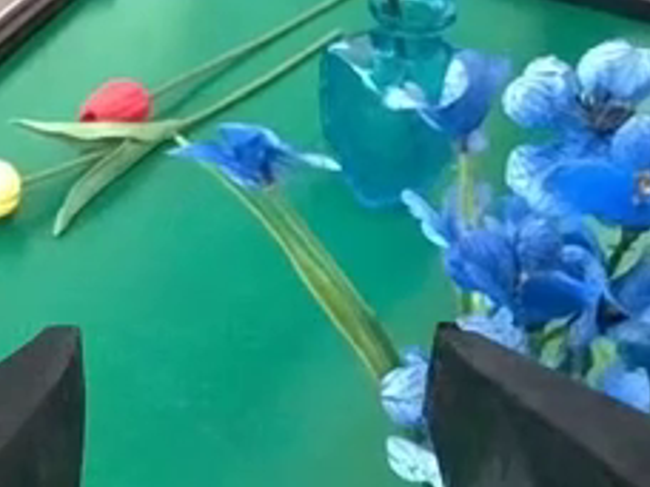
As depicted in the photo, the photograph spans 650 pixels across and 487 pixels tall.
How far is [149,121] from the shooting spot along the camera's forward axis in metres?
0.587

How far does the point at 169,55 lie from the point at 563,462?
0.606 meters

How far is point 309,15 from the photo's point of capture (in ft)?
2.311

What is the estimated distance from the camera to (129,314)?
1.579ft

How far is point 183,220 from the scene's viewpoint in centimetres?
53.5

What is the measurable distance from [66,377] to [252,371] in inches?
14.91

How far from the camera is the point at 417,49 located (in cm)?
49.7

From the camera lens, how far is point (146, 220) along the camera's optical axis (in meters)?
0.531

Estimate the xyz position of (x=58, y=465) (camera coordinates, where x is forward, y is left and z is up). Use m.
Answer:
(0.087, 0.026, -0.022)

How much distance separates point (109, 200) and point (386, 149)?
0.539ft

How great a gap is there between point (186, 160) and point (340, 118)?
107mm

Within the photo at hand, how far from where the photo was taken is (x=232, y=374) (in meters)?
0.462

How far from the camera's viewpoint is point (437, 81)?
0.501m

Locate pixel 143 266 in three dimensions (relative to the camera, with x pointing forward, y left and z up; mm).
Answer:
(506, 102, -13)

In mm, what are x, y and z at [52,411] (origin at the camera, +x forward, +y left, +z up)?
(84, 25, -16)

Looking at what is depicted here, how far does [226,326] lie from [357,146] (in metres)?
0.128

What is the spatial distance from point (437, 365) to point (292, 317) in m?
0.388

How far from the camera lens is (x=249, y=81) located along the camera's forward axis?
0.639m
